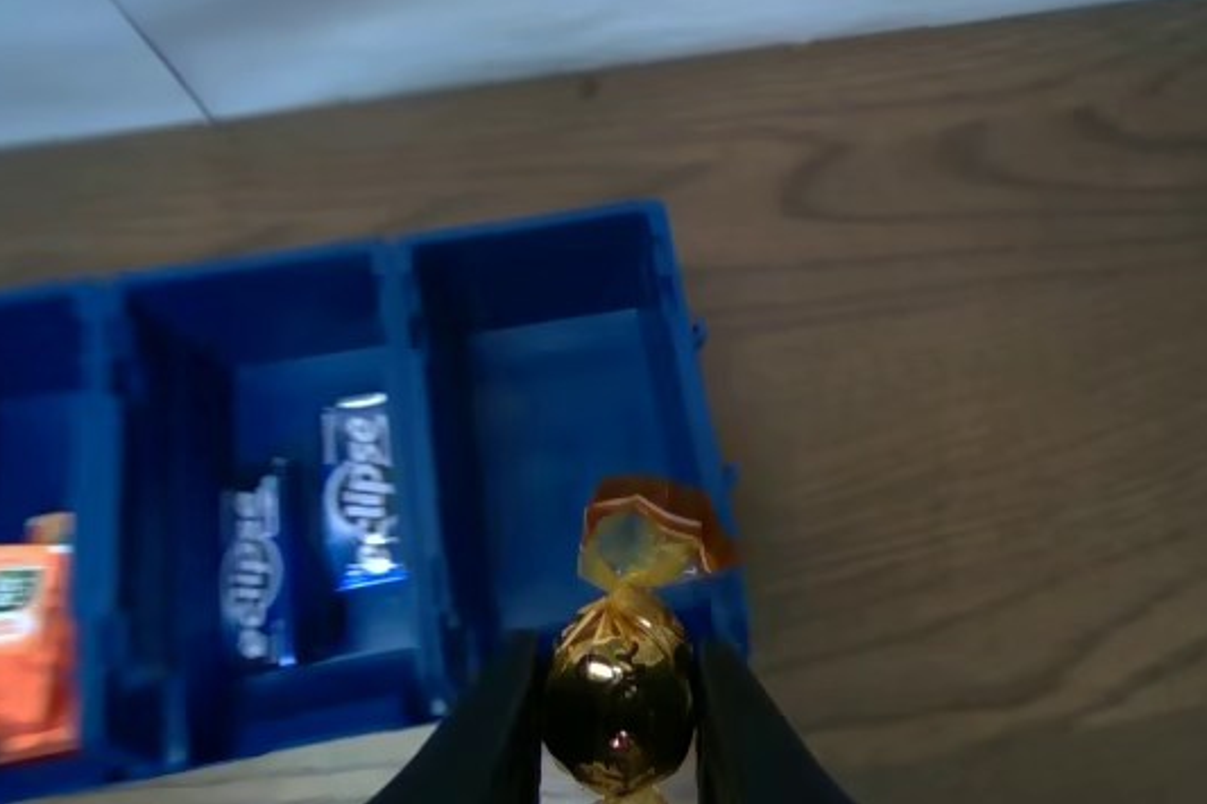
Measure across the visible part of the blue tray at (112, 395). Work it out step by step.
Physical span ≈ 17.2 cm
Edge pixels: (273, 256), (340, 734)
Span in pixels = sqrt((340 - 273)^2 + (734 - 256)^2) = 483 px
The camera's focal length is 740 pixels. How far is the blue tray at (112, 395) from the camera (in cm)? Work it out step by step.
Depth = focal length * physical span / span in pixels = 740 * 17.2 / 483 = 26.4 cm
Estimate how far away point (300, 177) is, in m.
0.363
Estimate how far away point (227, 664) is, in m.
0.274
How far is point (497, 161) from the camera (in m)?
0.371
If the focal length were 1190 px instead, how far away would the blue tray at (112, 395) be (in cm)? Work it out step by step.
Depth = focal length * physical span / span in pixels = 1190 * 17.2 / 483 = 42.4 cm
